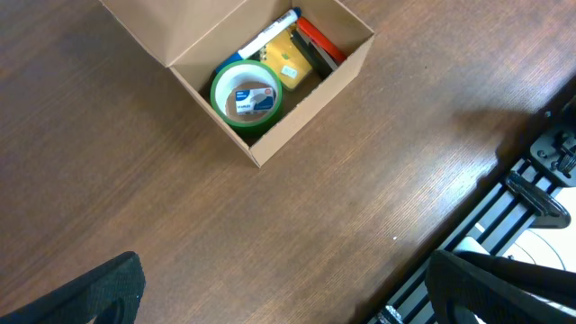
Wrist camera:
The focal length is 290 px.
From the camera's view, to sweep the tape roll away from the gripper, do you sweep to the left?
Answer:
yes
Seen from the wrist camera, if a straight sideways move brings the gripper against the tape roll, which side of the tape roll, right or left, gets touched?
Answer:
right
